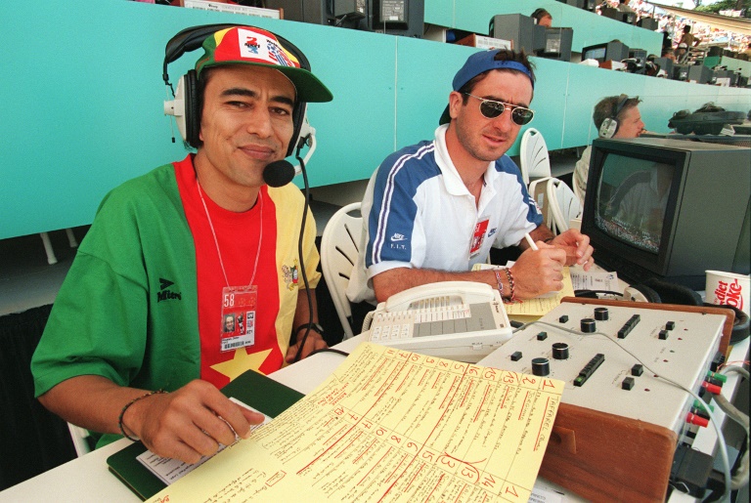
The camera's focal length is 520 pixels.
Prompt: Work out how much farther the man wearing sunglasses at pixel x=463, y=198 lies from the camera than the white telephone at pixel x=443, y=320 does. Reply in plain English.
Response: My estimate is 485 millimetres.

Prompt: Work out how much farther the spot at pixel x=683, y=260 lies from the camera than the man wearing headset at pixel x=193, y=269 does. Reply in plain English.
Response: My estimate is 130 millimetres.

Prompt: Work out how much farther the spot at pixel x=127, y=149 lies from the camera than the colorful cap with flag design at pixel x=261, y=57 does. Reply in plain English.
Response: My estimate is 399 millimetres.

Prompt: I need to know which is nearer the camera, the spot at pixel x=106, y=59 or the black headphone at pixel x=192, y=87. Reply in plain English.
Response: The nearer one is the black headphone at pixel x=192, y=87.

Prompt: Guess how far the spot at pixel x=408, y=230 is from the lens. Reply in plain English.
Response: Estimated at 1117 millimetres.

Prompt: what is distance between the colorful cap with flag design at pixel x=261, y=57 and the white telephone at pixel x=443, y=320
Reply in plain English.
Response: Roughly 474 millimetres.

